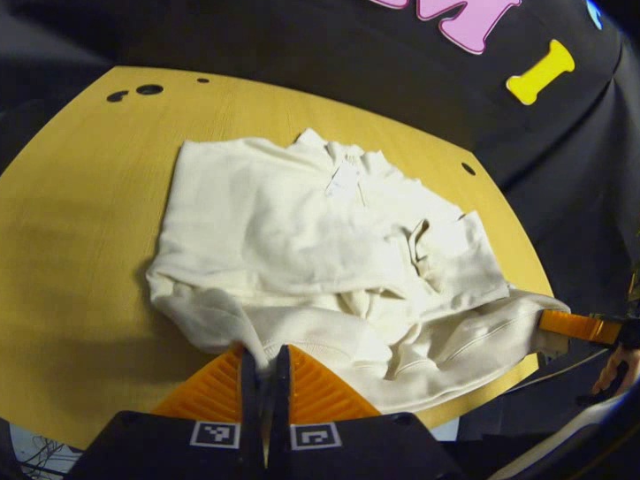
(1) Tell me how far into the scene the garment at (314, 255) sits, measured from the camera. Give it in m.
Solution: 0.282 m
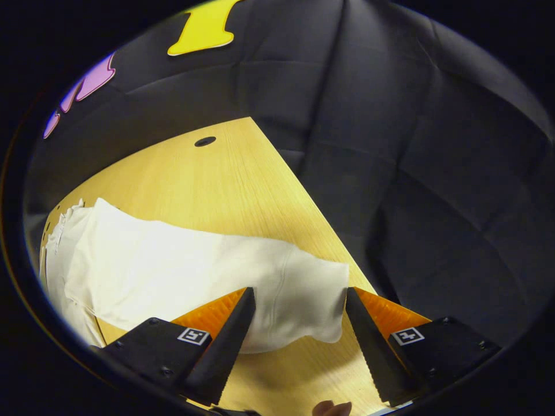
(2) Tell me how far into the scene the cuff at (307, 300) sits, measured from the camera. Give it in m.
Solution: 0.135 m
